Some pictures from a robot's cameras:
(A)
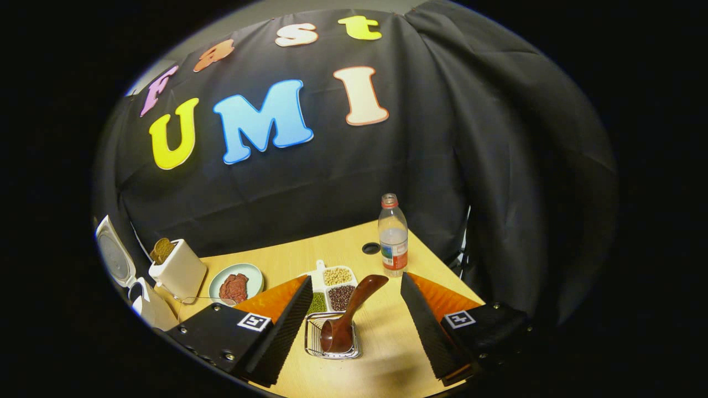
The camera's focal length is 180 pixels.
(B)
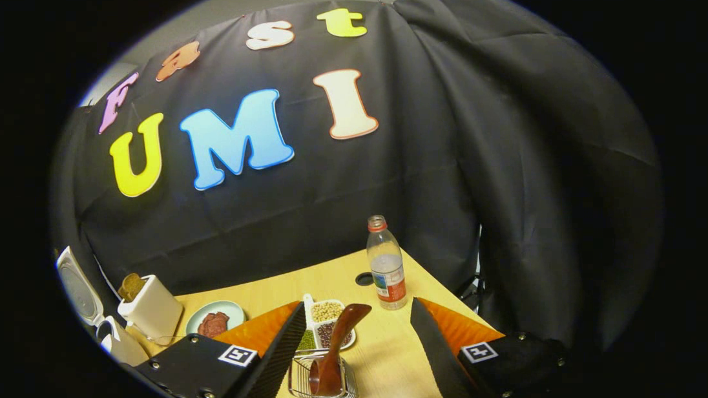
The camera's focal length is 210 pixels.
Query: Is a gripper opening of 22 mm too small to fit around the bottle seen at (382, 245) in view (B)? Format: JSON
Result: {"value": true}
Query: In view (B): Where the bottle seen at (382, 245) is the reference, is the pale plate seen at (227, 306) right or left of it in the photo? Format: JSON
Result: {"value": "left"}
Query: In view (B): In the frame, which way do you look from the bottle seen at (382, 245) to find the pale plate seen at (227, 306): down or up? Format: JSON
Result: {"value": "down"}
